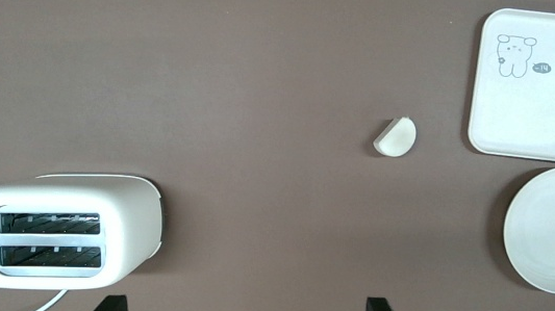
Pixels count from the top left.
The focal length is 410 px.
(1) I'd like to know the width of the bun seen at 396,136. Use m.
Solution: 0.064 meters
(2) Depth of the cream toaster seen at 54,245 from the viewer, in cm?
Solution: 52.6 centimeters
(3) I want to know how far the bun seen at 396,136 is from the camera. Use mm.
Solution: 598 millimeters
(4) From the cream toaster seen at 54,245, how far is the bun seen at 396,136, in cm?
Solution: 49.7 centimeters
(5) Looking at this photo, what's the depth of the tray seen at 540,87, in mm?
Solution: 619 millimeters
